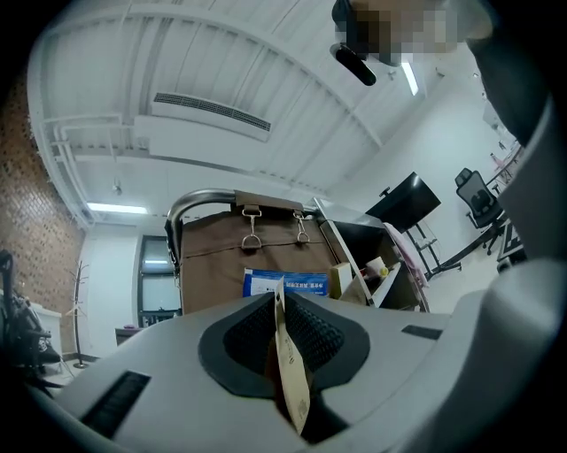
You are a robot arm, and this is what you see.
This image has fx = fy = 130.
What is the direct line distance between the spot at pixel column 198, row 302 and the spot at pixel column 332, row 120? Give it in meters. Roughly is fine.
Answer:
About 2.84 meters, straight-line.
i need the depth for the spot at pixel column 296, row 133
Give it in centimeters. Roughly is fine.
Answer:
The depth is 203 centimeters.
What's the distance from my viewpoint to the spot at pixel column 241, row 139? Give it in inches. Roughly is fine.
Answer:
Maybe 61 inches.
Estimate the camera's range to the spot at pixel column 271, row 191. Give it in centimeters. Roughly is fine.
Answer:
Close to 283 centimeters.
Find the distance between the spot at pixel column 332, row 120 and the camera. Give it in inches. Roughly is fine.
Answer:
About 76 inches from the camera.
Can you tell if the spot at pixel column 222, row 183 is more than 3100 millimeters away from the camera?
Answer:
No
